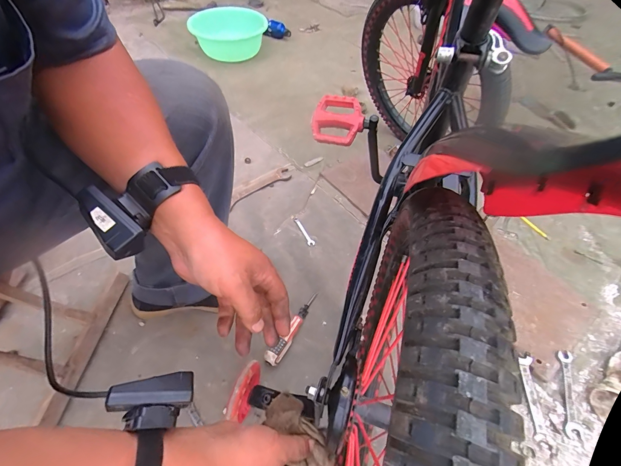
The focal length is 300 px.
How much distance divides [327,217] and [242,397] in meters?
0.505

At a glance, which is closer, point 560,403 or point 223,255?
point 223,255

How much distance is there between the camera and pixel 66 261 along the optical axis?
726 millimetres

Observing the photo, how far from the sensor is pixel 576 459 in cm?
53.0

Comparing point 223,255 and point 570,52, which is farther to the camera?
point 570,52

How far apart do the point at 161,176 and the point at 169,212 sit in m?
0.035

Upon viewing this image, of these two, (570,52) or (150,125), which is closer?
(150,125)

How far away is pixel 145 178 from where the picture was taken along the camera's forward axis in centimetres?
28.1

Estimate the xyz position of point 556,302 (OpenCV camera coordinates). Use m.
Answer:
(0.559, 0.158, 0.685)

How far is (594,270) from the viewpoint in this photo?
29.33 inches

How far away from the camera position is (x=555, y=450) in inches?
21.06

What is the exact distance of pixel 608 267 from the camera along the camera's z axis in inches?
29.31

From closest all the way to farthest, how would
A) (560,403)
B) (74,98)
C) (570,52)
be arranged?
1. (74,98)
2. (560,403)
3. (570,52)

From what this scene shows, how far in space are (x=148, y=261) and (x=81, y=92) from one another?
34.5 centimetres

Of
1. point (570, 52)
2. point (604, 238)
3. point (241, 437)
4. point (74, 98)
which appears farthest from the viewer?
point (570, 52)

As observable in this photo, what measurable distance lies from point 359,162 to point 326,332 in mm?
571

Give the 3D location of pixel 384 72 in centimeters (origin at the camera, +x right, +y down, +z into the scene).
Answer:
(24.4, -52.8, 99.6)

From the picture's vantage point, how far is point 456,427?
11.9 centimetres

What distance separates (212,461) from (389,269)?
32.8cm

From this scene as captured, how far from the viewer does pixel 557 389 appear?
589mm

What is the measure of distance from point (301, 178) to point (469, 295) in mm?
828

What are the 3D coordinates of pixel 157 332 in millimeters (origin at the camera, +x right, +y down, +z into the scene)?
(-324, 212, 642)

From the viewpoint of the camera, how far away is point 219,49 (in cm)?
142.0
